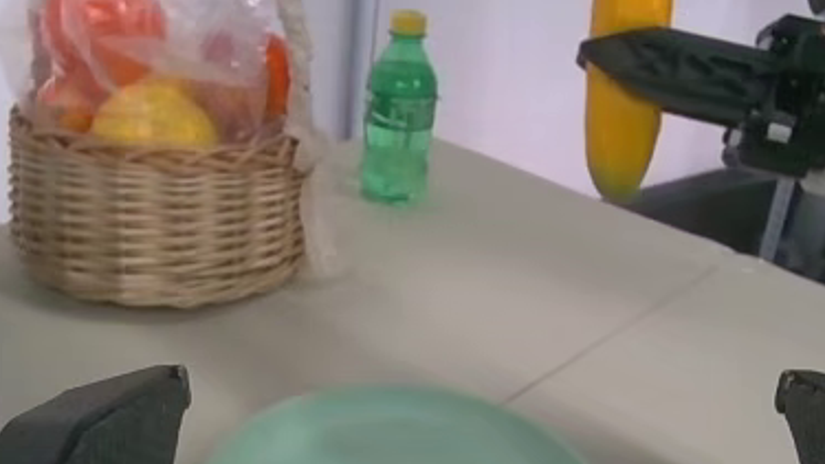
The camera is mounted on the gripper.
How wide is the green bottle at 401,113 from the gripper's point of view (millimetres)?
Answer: around 54 millimetres
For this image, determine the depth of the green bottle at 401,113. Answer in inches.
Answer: around 27.9 inches
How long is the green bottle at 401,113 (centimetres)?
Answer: around 15.7 centimetres
